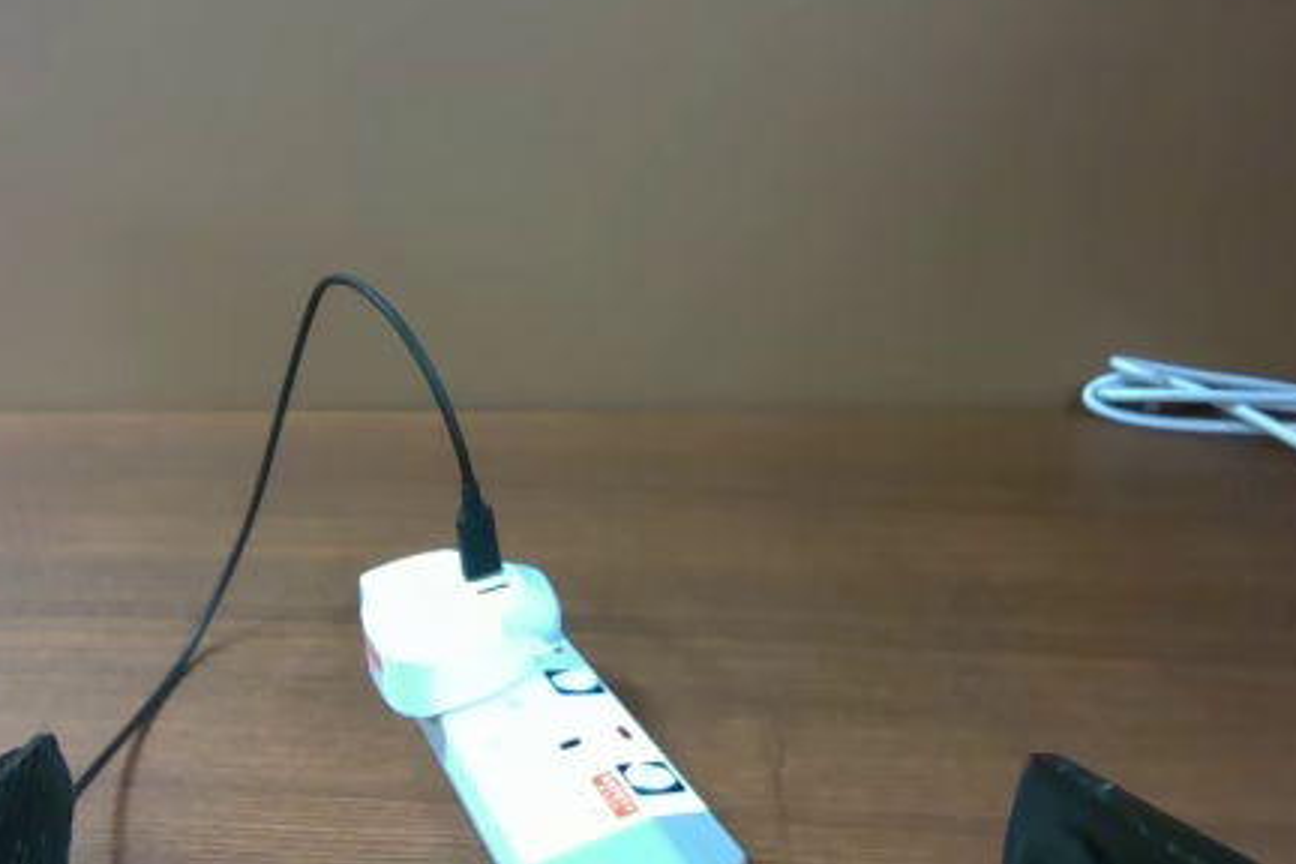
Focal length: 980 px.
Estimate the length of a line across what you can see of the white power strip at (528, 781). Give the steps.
Actual size ≈ 6.5 cm
Edge pixels: (472, 816), (631, 718)
Size in pixels = √((631 - 472)² + (816 - 718)²) = 187 px
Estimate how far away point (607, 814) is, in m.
0.301
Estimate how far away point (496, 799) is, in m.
0.310
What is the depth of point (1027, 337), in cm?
61.9
